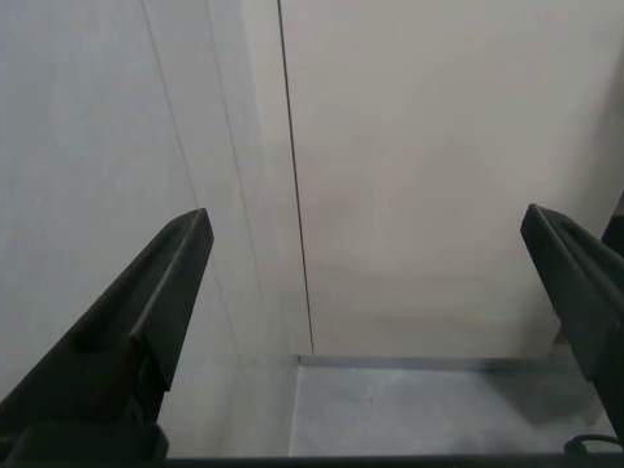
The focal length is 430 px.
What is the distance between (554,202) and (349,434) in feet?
1.64

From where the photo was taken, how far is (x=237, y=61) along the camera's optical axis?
35.9cm

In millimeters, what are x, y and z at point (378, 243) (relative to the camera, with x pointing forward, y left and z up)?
(529, -85, -12)

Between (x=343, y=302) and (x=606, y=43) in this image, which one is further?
(x=343, y=302)

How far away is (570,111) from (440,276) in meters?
0.25

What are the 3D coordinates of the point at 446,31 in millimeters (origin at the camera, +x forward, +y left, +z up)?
(370, -120, 180)

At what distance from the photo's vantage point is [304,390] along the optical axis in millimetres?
764

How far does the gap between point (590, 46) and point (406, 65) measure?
6.63 inches

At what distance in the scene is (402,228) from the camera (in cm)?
51.3

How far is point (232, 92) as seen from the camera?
0.34 m

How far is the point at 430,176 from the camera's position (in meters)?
0.46

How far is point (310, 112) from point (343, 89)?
1.60 inches

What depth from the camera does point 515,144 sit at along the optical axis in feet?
1.43

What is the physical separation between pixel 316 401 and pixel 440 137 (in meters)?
0.53

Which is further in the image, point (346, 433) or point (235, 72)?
point (346, 433)

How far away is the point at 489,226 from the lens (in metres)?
0.51

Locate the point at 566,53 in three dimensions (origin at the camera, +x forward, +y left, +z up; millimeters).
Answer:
(375, -235, 166)

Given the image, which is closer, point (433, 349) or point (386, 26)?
point (386, 26)

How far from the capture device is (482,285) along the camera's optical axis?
569 mm

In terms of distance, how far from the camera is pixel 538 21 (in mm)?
360

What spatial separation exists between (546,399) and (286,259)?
553 millimetres
